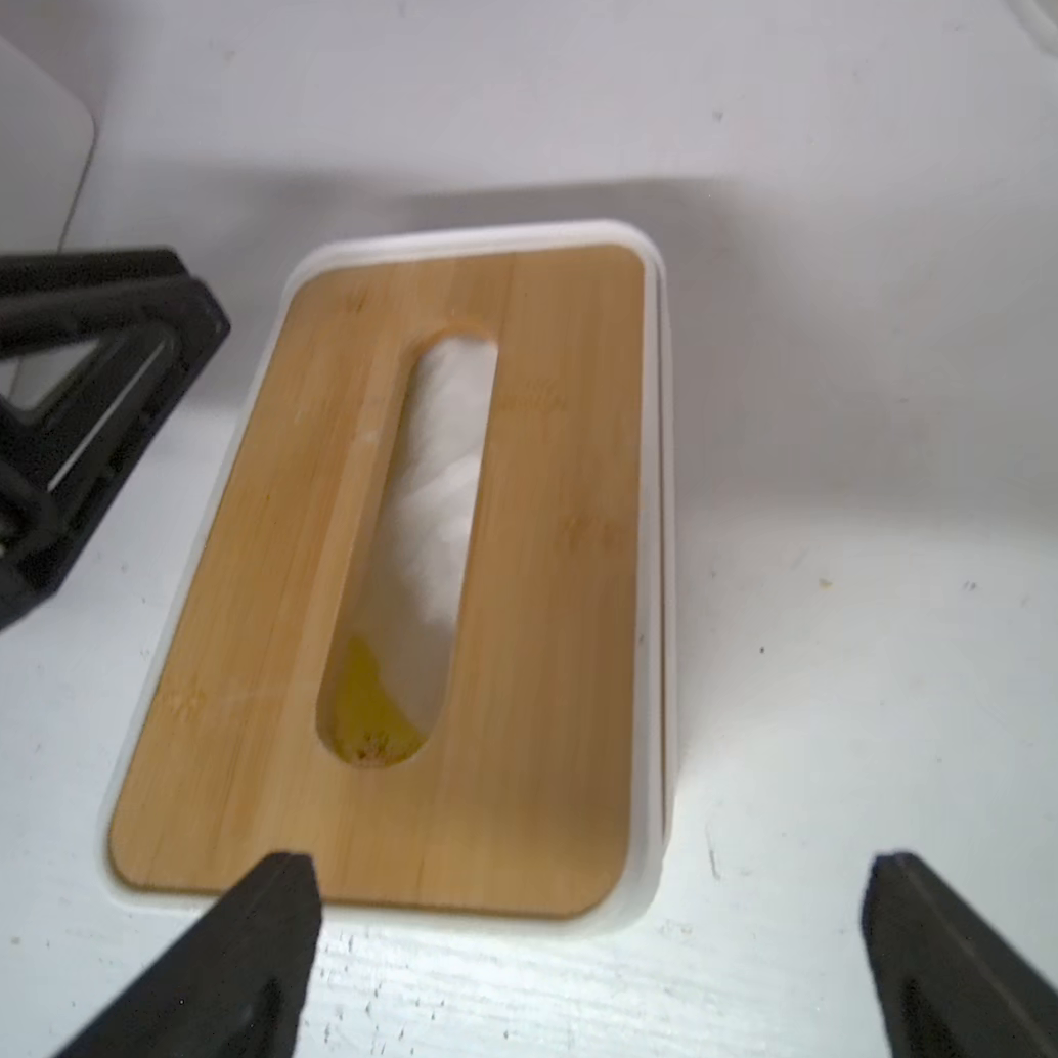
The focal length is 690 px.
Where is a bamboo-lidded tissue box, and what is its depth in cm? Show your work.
Position in the image: (352, 588)
Endpoints: (382, 907), (433, 235)
Apparent span = sqrt((433 - 382)**2 + (907 - 235)**2) = 674 px
Real span ~ 15.3 cm
Distance from the camera = focal length * real span / apparent span = 690 * 15.3 / 674 = 15.7 cm
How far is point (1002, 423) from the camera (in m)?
0.238
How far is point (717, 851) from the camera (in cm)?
23.3
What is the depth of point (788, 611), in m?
0.240
